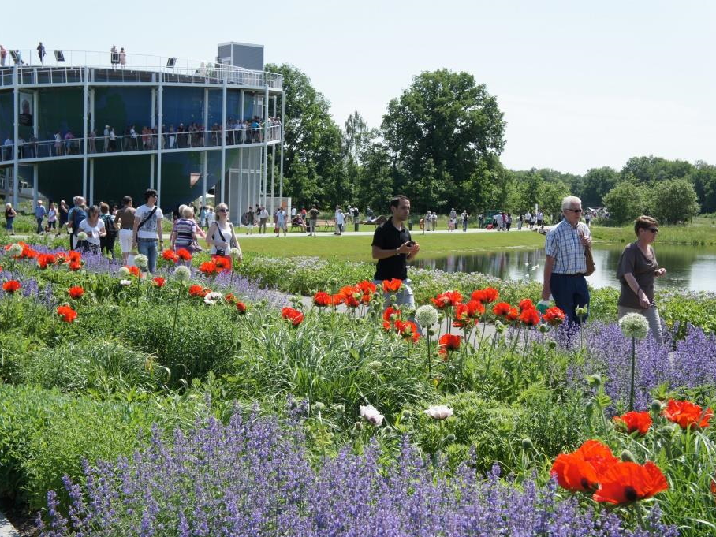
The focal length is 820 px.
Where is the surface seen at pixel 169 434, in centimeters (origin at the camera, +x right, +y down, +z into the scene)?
(-107, 94, 467)

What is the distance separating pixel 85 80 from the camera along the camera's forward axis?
135ft

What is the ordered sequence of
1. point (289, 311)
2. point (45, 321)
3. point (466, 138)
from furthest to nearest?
point (466, 138) → point (45, 321) → point (289, 311)

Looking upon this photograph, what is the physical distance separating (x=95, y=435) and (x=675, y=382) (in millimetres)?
3989

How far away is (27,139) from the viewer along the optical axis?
153 feet

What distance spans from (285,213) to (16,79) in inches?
602

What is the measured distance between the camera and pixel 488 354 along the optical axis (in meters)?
6.28

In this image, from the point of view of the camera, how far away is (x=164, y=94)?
1786 inches

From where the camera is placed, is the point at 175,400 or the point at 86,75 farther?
the point at 86,75

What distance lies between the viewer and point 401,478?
3.34 meters

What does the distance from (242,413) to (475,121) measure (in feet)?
207

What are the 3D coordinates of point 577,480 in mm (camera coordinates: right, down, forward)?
(703, 679, 2642)

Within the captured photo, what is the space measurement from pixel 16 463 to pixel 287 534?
2.58 m

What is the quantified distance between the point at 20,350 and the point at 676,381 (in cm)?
531

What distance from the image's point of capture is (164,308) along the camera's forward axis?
751 centimetres

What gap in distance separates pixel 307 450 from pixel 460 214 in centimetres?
6266

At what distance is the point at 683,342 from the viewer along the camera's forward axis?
6736mm

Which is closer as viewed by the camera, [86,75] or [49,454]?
[49,454]

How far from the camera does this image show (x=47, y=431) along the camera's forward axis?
4.81 m

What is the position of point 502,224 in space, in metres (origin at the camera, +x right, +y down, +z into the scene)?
(10.42, -3.18, 59.43)

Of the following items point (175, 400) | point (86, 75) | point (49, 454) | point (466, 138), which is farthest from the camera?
point (466, 138)

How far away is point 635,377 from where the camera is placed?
5.87 m

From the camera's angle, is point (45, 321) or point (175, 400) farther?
point (45, 321)
